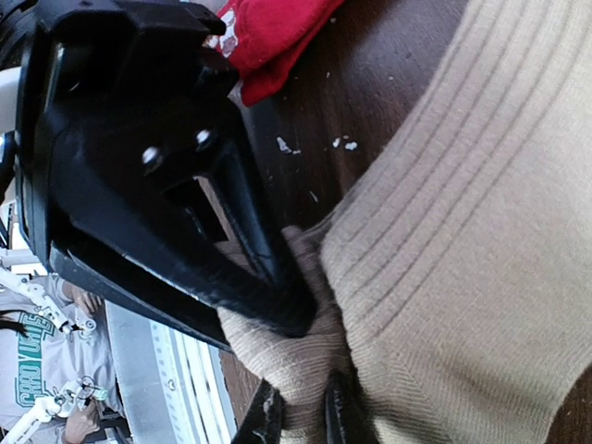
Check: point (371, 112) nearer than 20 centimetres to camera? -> yes
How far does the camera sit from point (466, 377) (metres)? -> Point (466, 377) sits about 0.059 metres away.
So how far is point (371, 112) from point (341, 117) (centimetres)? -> approx 1.3 centimetres
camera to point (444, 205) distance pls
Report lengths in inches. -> That's 2.7 inches.
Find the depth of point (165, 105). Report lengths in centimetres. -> That's 7.5 centimetres.
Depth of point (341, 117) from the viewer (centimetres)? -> About 10.4 centimetres from the camera.
